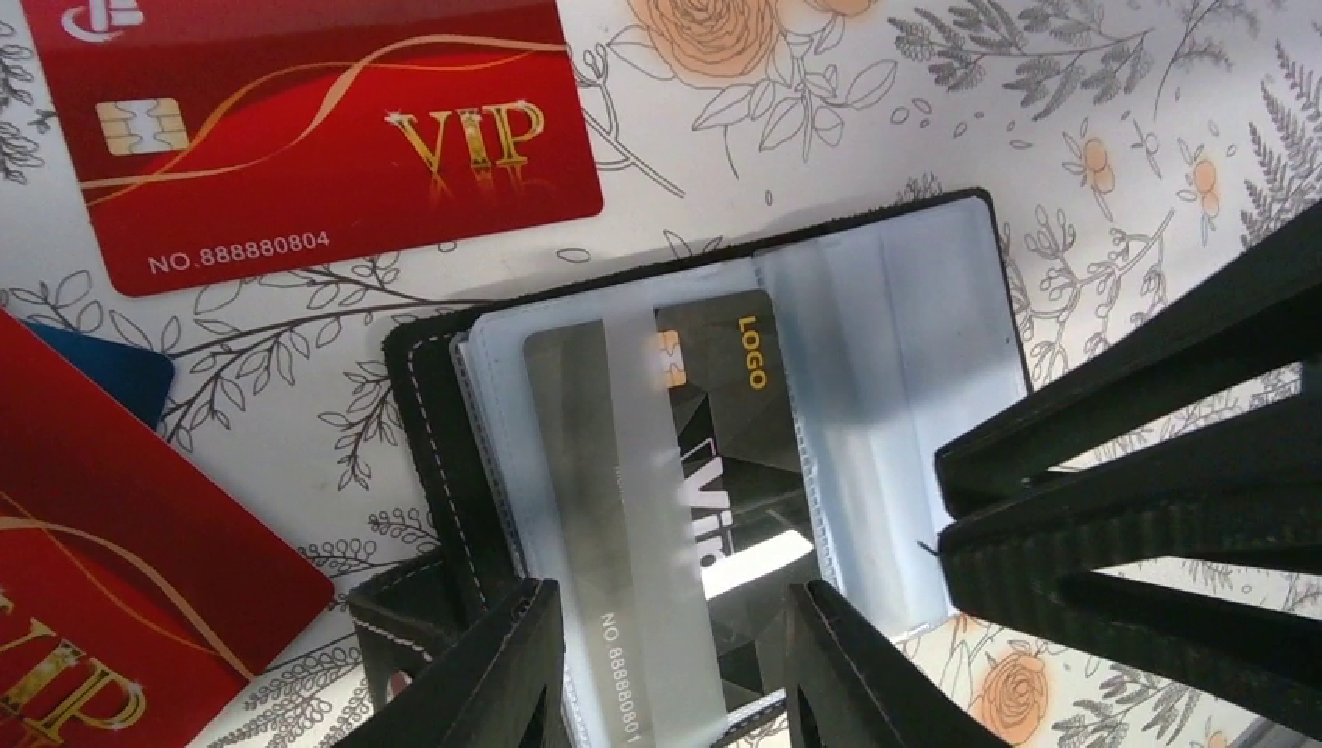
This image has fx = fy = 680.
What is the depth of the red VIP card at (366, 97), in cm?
11.4
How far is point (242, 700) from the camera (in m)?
0.113
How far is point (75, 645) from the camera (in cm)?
10.3
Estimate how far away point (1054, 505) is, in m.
0.094
